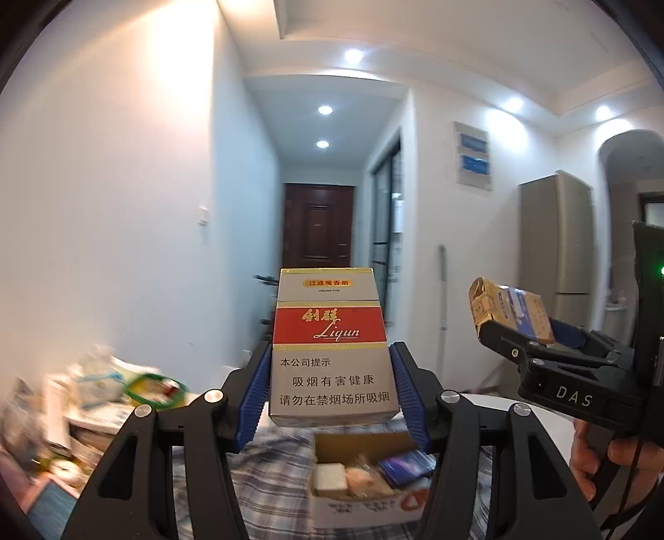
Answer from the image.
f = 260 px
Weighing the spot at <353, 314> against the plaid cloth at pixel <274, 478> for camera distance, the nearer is the spot at <353, 314>.
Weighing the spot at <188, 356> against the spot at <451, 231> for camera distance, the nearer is the spot at <188, 356>.
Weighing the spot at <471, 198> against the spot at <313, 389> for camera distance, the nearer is the spot at <313, 389>.
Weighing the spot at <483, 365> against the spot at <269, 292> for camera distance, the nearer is the spot at <483, 365>.
